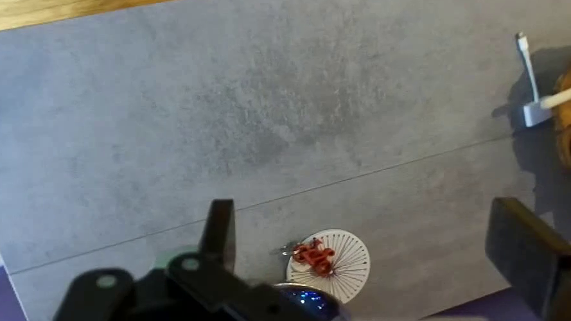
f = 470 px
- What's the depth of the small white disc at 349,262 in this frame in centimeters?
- Approximately 55.5 centimeters
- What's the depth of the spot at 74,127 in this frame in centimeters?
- Approximately 44.0 centimeters
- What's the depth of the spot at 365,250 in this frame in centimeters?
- Approximately 55.8 centimeters
